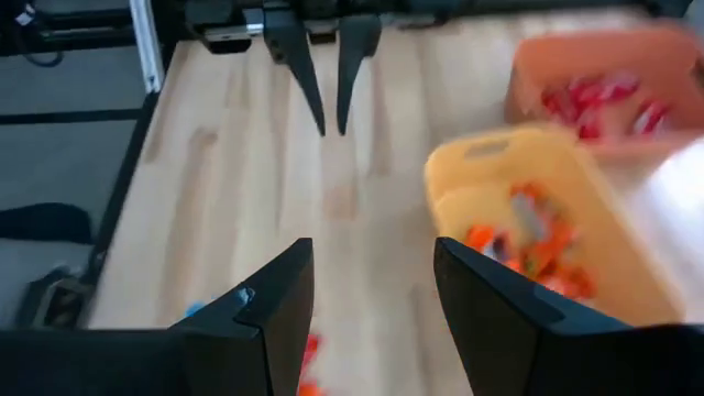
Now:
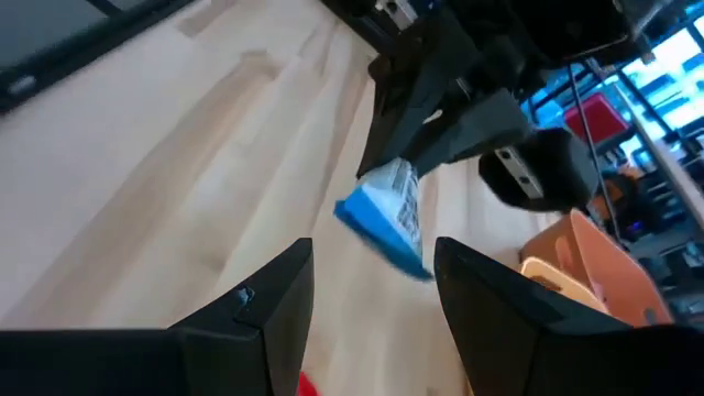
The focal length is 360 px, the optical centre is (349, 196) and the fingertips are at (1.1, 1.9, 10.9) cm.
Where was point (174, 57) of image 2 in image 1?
[152, 184]
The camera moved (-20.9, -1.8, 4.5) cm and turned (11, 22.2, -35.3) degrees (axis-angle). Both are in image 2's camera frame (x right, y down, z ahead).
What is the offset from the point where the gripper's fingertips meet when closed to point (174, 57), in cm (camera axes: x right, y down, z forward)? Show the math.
Same point in image 1: (152, 184)
Lens distortion: small
Without the rotation = (152, 184) rotated by (-11, -22.2, 35.3) degrees = (-30, 58)
Disparity in x = -30 - 174 = -204 px
Pixels from centre = -30 - 349 = -379 px
Depth = (focal length · move right - pixels from centre · move ahead) / disparity = (360 · (-20.9) - (-379) · 4.5) / (-204) = (-7524 - (-1705.5)) / (-204) = -5818.5 / (-204) = 28.5 cm
Right of the camera ≈ -14.0 cm
Down from the camera ≈ -11.1 cm
Offset = (right, down, depth) - fingertips = (-14.0, -11.1, 28.5) - (1.1, 1.9, 10.9) = (-15.1, -13.0, 17.6) cm
Between the fingers? no
